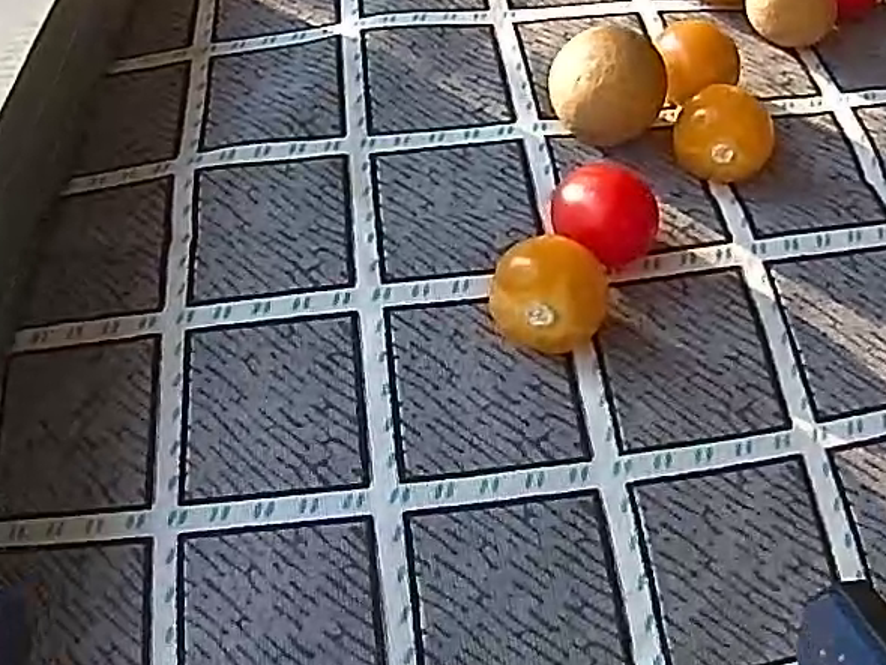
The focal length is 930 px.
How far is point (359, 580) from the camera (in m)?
0.150
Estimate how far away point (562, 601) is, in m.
0.146
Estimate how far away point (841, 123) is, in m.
0.204
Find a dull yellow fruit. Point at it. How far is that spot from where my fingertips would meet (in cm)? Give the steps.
Where the fingertips would meet: pixel (407, 558), depth: about 13.1 cm
Dull yellow fruit: pixel (604, 74), depth: about 18.6 cm
Ahead = object depth - fingertip depth = 18.6 - 13.1 = 5.5 cm
Right of the fingertips: about 4.1 cm
Down from the fingertips: about -8.6 cm
Distance = sqrt(ahead^2 + right^2 + down^2) = sqrt(5.5^2 + 4.1^2 + (-8.6)^2) = 11.0 cm
